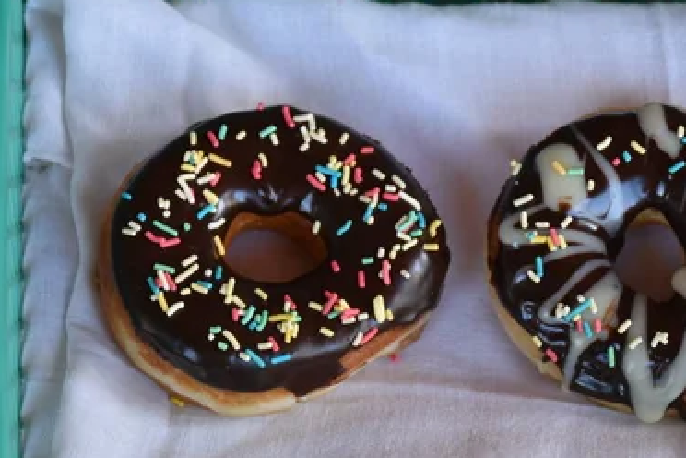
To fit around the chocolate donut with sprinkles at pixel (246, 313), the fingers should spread 9.1 cm.
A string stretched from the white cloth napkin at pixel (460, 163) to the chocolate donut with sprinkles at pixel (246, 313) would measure 8.6 cm.
